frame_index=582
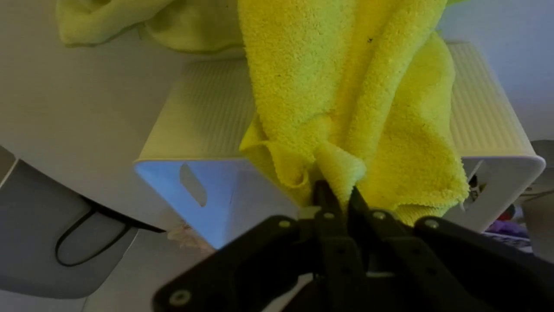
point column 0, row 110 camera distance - 548 mm
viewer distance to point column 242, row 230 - 542 mm
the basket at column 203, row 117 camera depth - 328 mm
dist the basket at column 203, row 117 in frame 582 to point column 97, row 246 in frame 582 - 943 mm
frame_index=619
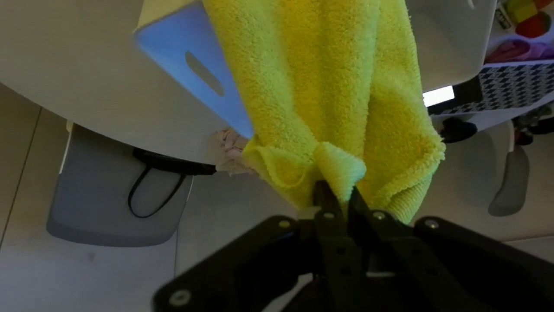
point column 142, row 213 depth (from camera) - 1134 mm
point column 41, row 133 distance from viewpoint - 1591 mm
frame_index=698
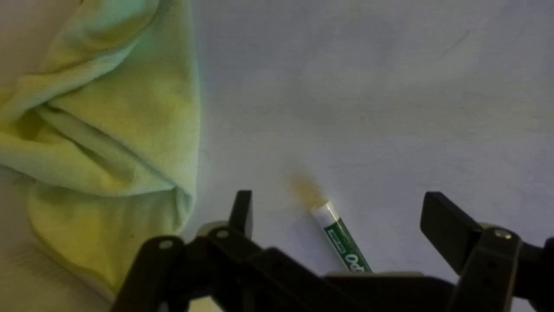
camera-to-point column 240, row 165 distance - 274 mm
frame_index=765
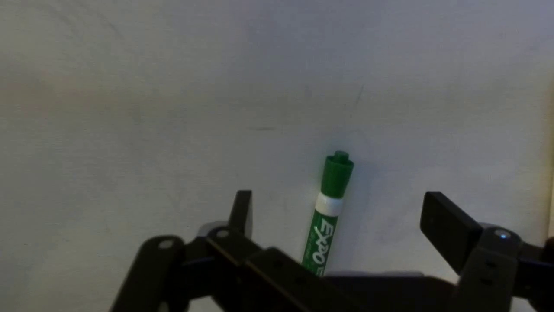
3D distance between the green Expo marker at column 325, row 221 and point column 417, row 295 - 119 mm
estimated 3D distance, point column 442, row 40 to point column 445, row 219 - 117 mm
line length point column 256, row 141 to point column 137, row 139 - 72 mm
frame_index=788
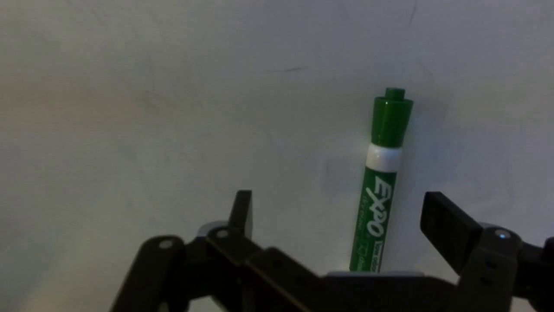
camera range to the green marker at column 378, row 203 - 164 mm
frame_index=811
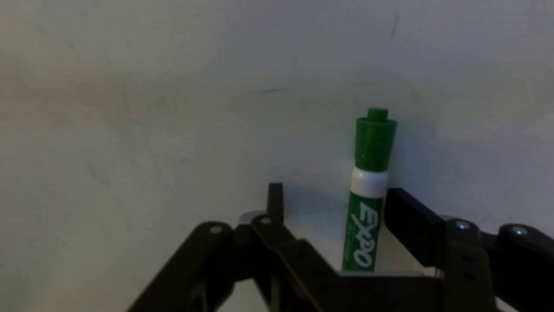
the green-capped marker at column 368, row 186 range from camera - 147 mm
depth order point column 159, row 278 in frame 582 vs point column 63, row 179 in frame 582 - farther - point column 159, row 278 in frame 582
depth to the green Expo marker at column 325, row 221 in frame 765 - 206 mm
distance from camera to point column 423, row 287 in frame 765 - 91 mm
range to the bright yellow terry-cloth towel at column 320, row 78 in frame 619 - 191 mm
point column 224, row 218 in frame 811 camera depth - 175 mm
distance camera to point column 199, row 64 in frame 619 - 524 mm
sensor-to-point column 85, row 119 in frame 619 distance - 782 mm
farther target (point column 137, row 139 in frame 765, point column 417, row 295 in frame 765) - point column 137, row 139 in frame 765
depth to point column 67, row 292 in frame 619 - 1479 mm
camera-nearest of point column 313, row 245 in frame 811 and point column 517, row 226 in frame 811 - point column 517, row 226 in frame 811
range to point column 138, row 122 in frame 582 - 534 mm
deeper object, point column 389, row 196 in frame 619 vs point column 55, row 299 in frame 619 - point column 55, row 299 in frame 619
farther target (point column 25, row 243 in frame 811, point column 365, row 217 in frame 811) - point column 25, row 243 in frame 811
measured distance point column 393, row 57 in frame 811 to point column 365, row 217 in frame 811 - 76 mm
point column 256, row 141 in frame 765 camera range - 202 mm
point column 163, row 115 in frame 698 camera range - 248 mm
